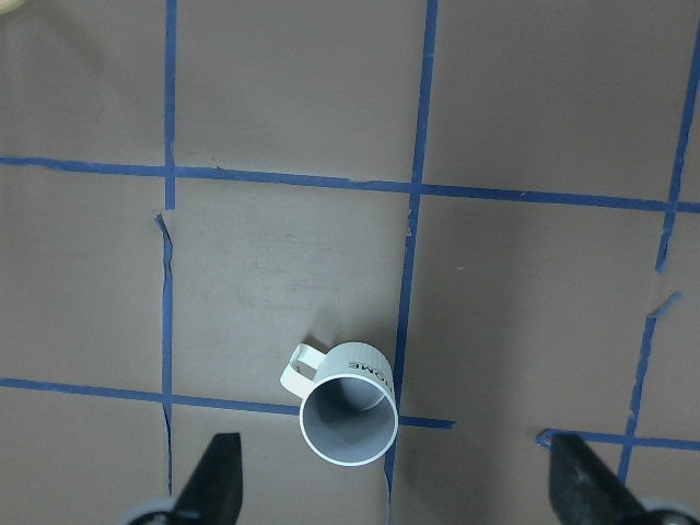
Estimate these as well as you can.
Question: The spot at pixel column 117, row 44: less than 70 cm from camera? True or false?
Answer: true

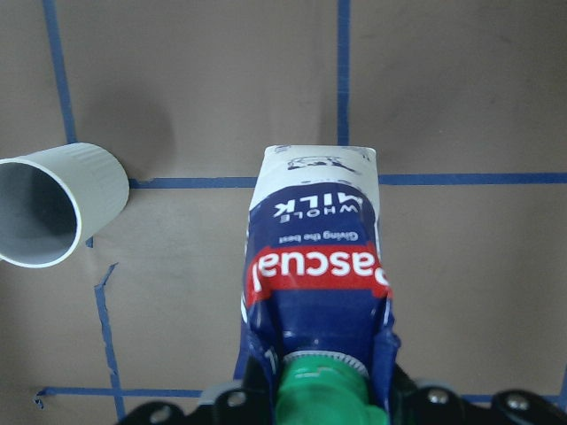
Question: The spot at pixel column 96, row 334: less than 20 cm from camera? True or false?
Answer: false

